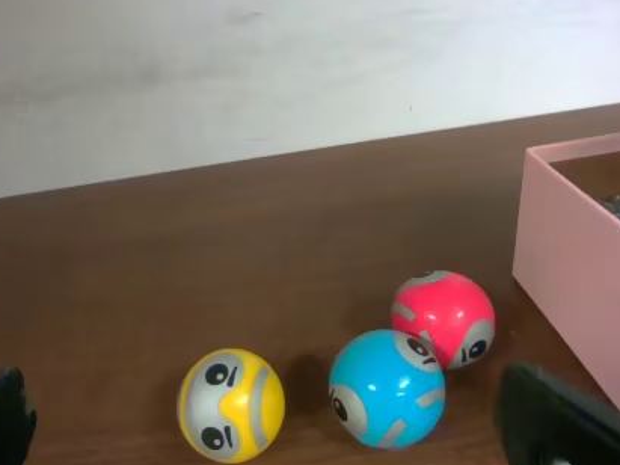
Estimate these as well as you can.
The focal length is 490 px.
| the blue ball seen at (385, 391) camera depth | 23.3cm |
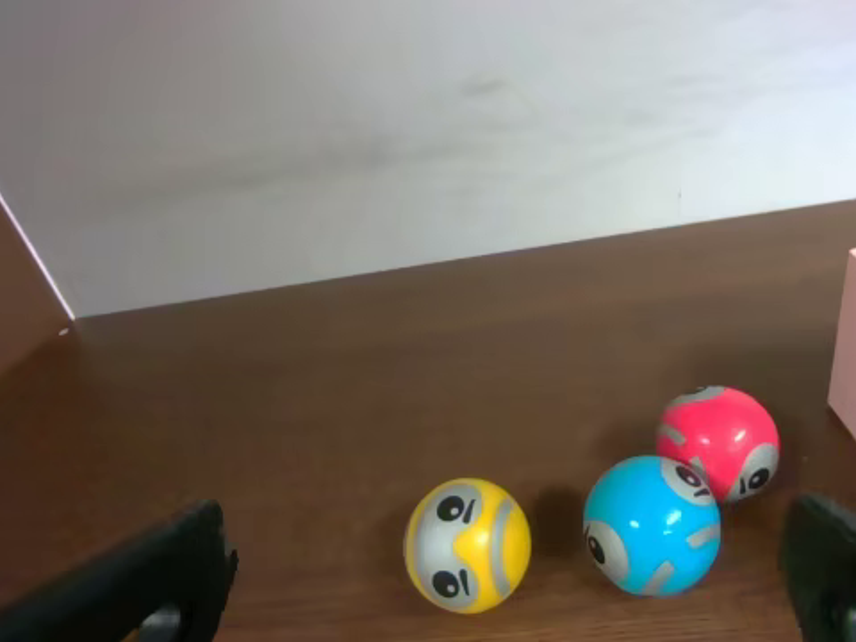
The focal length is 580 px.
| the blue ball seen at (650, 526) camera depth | 23.3cm |
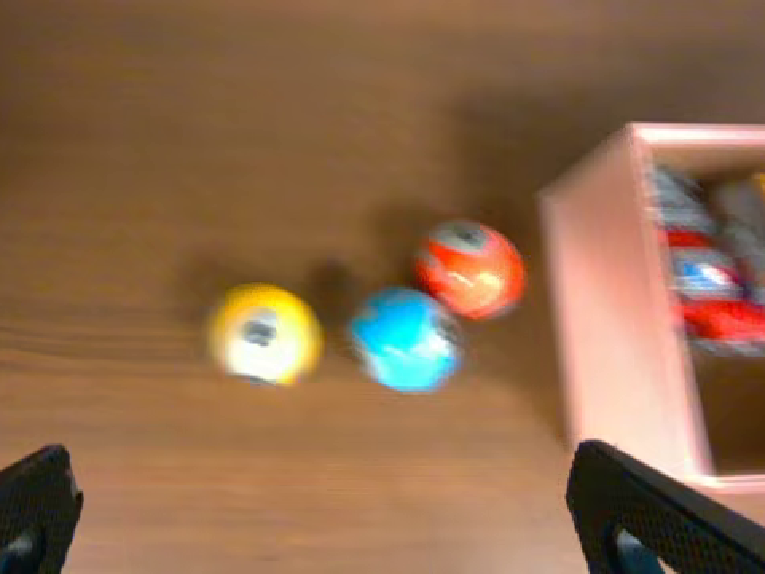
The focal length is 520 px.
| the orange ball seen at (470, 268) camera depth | 31.1cm |
